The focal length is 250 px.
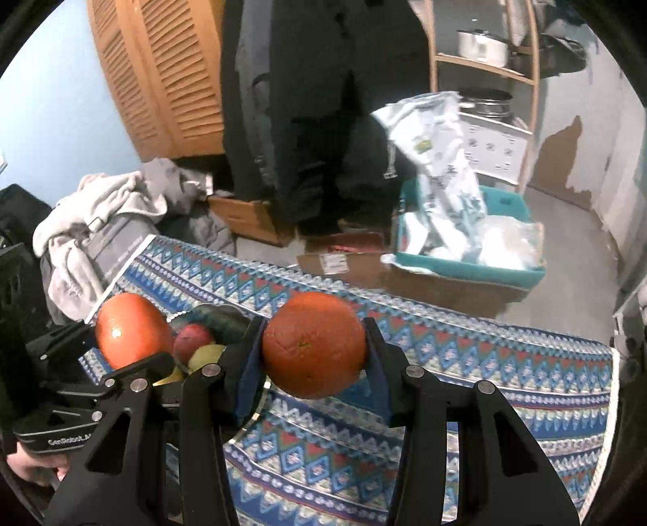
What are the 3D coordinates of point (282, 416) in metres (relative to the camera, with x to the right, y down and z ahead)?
(-0.039, 0.194, 0.270)

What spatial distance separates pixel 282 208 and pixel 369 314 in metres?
0.368

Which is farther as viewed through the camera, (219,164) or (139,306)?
(219,164)

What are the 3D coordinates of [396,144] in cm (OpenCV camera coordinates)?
(15.3, -21.6, 40.5)

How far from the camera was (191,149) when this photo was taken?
0.780m

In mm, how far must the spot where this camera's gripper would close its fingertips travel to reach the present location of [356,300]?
245

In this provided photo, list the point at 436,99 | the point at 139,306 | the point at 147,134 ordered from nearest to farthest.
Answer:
the point at 139,306, the point at 436,99, the point at 147,134

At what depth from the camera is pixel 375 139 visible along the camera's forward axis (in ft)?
1.565

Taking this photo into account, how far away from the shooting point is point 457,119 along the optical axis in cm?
41.9

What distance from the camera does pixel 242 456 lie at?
0.247m

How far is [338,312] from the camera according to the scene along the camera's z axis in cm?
10.1

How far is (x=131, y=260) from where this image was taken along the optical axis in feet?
1.772

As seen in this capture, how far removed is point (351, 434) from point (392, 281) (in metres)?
0.349

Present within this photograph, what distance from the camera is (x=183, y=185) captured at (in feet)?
2.657

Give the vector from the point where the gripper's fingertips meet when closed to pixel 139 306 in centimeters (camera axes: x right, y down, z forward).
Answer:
(-11.7, -0.7, 0.7)

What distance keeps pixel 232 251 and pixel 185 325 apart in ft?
2.276

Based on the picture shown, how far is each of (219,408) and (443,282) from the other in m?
0.501

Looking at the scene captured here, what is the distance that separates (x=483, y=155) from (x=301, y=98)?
484mm

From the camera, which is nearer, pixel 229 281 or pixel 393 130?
pixel 393 130

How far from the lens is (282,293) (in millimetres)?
418

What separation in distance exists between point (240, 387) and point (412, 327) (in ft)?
1.031

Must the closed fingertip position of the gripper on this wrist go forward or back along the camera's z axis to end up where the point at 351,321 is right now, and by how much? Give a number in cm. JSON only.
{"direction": "back", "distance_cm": 2.9}

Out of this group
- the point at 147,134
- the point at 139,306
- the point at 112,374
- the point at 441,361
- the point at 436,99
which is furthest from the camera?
the point at 147,134

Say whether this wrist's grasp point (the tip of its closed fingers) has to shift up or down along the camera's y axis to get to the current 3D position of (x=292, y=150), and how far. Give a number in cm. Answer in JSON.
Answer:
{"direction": "up", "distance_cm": 26.9}

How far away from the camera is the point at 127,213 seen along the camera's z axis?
1.747ft

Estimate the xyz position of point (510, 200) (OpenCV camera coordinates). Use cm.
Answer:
(53.5, -16.5, 50.3)

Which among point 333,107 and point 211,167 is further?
point 211,167
